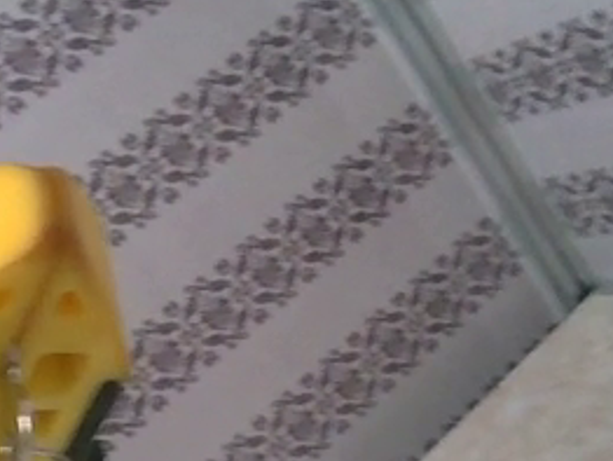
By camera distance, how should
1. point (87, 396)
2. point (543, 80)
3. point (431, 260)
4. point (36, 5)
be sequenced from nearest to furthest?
point (87, 396)
point (36, 5)
point (543, 80)
point (431, 260)

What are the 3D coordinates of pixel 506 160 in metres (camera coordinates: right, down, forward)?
(0.188, -0.064, 0.909)

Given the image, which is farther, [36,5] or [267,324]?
[267,324]

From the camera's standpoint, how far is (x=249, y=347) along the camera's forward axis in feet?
2.697

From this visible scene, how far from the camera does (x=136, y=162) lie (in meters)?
0.788

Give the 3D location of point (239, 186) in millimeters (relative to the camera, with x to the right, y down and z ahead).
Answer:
(-60, -38, 825)

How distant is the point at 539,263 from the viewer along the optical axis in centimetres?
93.6

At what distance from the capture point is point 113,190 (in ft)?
2.551

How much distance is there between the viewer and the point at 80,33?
773mm

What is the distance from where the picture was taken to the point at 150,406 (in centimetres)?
78.1

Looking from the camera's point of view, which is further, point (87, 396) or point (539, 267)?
point (539, 267)

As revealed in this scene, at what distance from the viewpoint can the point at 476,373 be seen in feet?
2.998

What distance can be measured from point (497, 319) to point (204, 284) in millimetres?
305

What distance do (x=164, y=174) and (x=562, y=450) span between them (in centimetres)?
39.3

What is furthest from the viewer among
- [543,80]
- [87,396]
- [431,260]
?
[431,260]

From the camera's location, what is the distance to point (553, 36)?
0.783m

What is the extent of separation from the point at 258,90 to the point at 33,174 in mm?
710

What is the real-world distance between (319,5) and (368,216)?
195 millimetres

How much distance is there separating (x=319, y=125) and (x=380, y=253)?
0.434 ft

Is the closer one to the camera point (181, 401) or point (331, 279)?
point (181, 401)

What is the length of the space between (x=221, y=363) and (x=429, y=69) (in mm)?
335

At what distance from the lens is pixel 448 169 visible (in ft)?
2.990

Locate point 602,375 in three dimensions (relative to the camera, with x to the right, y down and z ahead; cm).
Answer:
(23.6, 11.7, 74.9)
